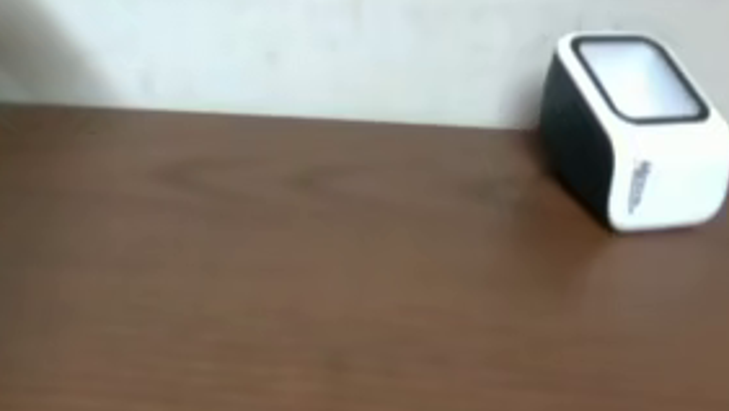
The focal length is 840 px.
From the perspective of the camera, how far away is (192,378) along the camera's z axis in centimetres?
37.1

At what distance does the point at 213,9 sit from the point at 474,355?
313 mm

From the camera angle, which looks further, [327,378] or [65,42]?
[65,42]

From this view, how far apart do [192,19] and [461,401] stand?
1.116 ft

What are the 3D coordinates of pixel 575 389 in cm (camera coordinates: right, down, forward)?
(9.8, 8.7, 39.5)

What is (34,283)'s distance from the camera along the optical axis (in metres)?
0.419

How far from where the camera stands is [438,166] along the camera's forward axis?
1.918ft

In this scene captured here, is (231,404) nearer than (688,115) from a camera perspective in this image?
Yes

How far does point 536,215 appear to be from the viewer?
53.7 cm

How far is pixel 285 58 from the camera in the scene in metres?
0.605

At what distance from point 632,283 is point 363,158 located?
0.197 meters

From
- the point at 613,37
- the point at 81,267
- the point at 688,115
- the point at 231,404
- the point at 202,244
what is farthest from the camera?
the point at 613,37

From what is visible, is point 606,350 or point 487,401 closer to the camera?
point 487,401

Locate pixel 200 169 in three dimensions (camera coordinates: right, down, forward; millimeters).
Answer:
(-108, -23, 545)

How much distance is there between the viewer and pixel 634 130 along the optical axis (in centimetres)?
50.8

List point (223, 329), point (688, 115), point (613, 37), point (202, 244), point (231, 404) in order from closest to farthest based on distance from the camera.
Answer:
point (231, 404) < point (223, 329) < point (202, 244) < point (688, 115) < point (613, 37)

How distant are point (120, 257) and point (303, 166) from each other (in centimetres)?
15.7

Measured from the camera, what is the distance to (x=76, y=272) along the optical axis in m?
0.430

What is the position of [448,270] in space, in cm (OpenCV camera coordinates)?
(4.6, 3.7, 47.2)

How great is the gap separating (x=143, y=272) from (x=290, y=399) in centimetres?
12.1

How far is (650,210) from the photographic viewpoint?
0.524 m

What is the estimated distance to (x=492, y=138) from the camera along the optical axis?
63.2 cm

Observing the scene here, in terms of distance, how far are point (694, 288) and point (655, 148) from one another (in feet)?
0.278
